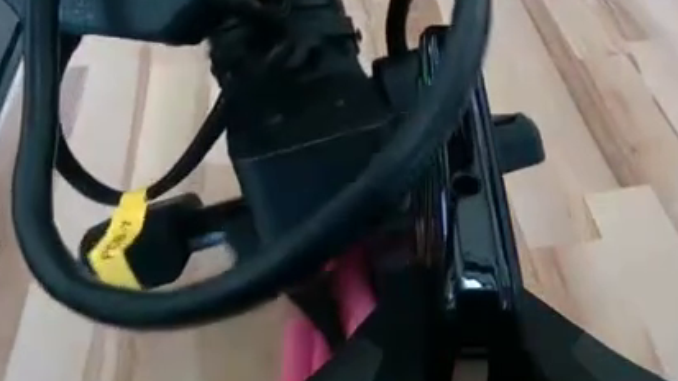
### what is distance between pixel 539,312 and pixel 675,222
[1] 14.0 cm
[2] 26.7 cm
2

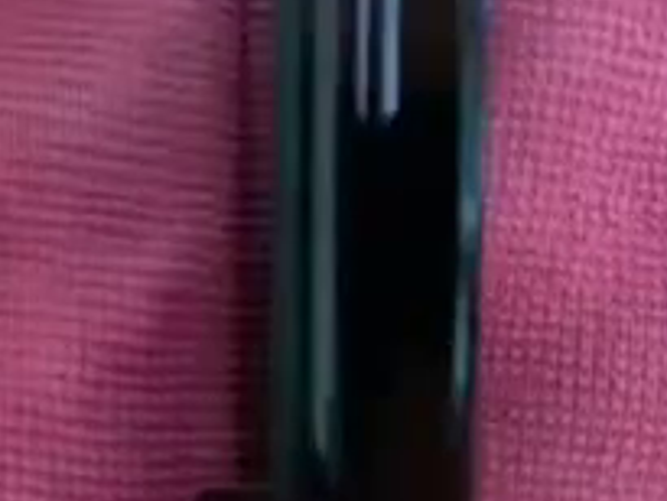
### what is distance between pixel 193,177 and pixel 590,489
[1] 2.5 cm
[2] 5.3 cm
2

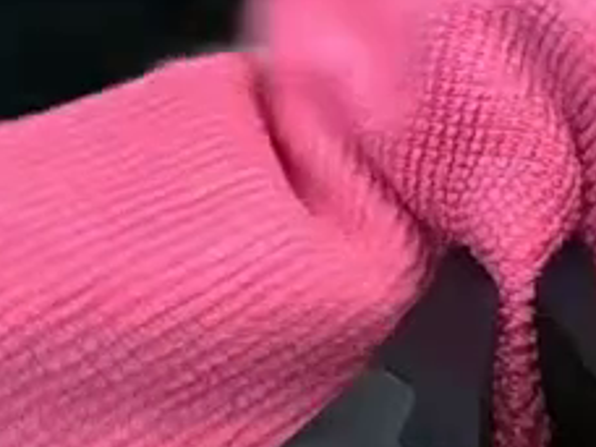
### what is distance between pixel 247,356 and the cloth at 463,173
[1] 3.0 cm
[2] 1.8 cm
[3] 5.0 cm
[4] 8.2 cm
1

